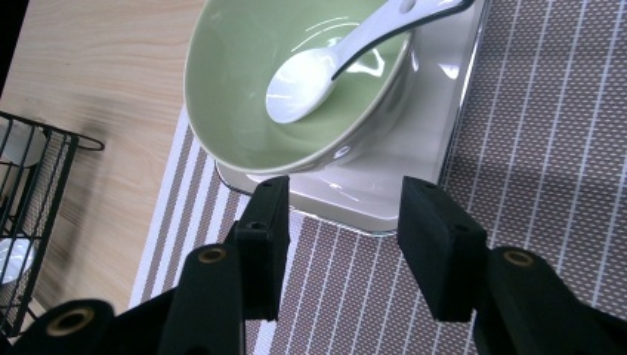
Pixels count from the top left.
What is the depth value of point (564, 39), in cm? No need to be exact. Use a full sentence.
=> Point (564, 39) appears at a camera distance of 15 cm.
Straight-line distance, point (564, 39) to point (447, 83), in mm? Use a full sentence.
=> In the real scene, point (564, 39) and point (447, 83) are separated by 52 mm, point to point.
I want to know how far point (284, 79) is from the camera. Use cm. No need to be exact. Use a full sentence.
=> Point (284, 79) sits 19 cm from the camera.
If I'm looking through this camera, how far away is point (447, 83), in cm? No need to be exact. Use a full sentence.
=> The depth of point (447, 83) is 16 cm.
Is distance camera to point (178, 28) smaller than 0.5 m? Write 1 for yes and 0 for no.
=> 1
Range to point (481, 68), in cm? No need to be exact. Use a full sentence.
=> The z-distance from the camera to point (481, 68) is 16 cm.
